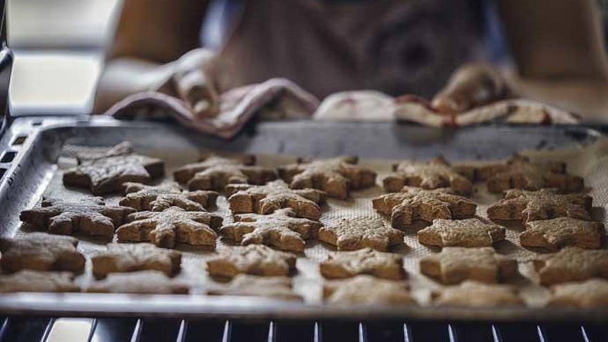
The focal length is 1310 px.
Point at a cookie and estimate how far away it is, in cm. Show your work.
Pixel: (77, 217)
Endpoints: (19, 216), (133, 212)
Apparent size = √((133 - 19)² + (216 - 212)²) = 114 px
Real size ≈ 7.7 cm
Depth = focal length × real size / apparent size = 1310 × 7.7 / 114 = 88.5 cm
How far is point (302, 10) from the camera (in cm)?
128.7
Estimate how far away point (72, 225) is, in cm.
88.3
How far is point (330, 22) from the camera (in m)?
1.282
